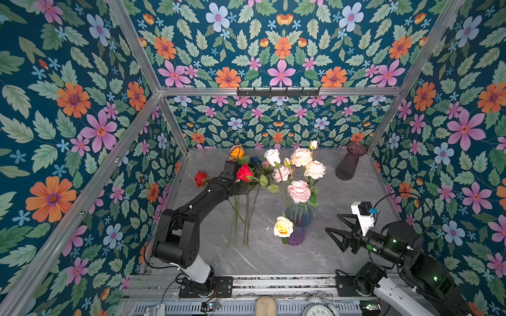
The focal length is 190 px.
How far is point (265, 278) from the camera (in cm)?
78.3
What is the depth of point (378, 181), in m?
1.094
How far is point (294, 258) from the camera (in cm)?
82.1
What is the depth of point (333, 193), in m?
1.028
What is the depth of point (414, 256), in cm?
47.6
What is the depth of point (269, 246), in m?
0.855
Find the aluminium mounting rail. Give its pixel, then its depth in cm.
(312, 285), 76.7 cm
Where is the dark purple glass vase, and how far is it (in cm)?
(346, 170), 107.8 cm
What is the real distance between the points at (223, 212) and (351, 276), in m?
0.614
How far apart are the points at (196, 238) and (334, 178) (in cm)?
82.5
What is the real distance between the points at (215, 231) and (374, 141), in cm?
104.7
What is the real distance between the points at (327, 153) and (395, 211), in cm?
48.2
